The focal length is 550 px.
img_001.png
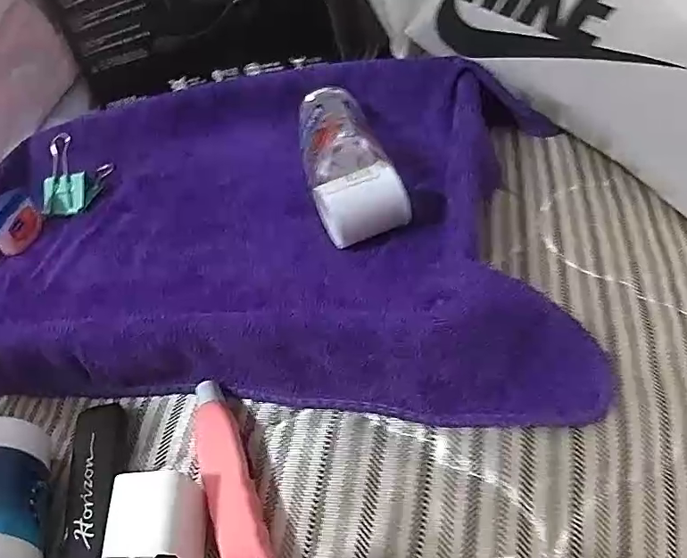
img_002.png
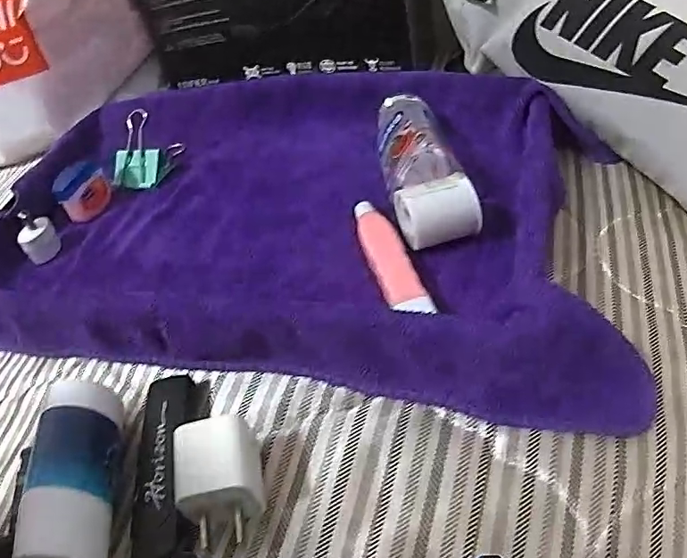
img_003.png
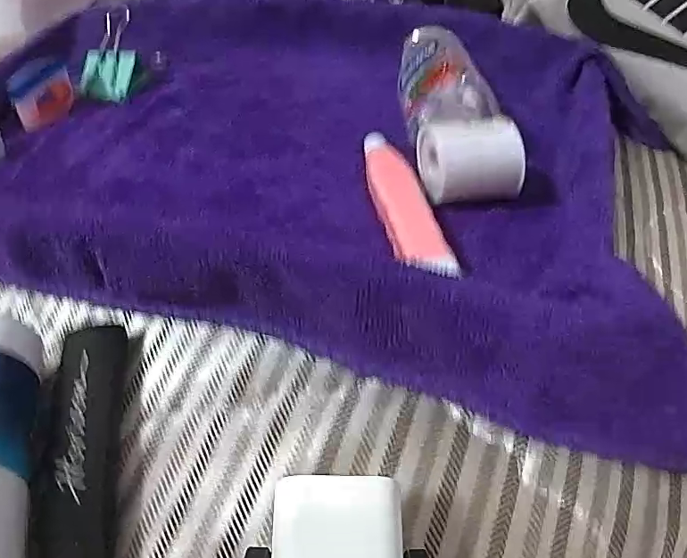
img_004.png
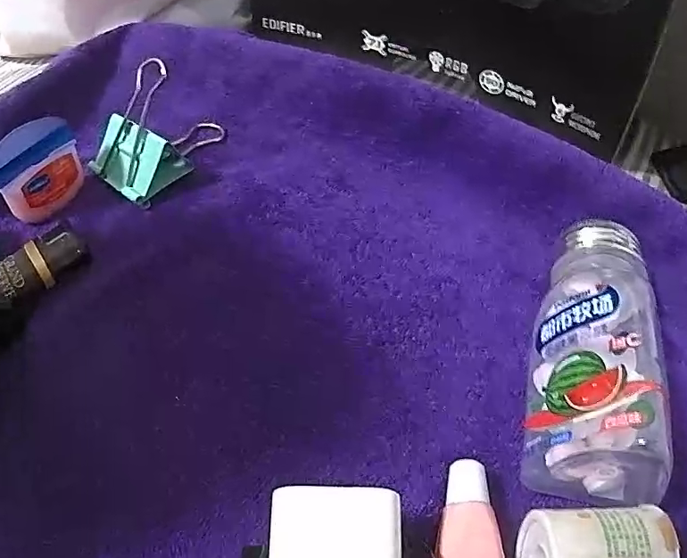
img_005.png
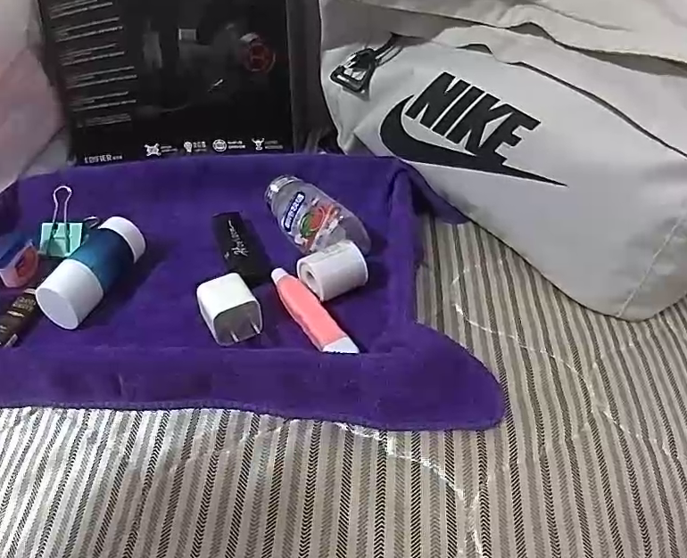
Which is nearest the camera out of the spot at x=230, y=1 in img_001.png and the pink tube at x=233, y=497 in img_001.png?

The pink tube at x=233, y=497 in img_001.png.

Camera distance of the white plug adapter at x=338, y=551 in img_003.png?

Around 94 mm.

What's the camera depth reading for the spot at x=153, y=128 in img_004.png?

Around 235 mm.

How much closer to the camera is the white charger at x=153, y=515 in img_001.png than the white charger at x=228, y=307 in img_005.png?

144 mm.

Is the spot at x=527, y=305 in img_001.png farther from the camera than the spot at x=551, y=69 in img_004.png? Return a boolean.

False

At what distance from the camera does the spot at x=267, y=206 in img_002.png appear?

Around 300 mm.

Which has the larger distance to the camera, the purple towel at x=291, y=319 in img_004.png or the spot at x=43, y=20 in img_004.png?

The spot at x=43, y=20 in img_004.png.

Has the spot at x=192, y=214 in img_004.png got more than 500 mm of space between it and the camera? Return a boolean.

False

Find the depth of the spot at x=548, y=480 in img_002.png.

Around 166 mm.

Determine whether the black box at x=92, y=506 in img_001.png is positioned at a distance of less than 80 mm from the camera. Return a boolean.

False

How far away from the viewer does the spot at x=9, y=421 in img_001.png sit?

Around 175 mm.

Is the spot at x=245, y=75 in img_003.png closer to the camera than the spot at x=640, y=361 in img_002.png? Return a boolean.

False

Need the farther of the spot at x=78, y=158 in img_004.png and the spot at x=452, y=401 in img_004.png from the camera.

The spot at x=78, y=158 in img_004.png.

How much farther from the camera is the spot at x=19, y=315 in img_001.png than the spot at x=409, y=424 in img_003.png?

122 mm.

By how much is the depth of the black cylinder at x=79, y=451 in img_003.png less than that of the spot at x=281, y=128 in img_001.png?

200 mm.

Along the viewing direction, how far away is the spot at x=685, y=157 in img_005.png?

Around 246 mm.

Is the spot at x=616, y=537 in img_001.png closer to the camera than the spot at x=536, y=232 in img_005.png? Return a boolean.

True

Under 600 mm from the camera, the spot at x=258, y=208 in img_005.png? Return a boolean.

True

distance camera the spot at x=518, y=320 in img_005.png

Around 320 mm.

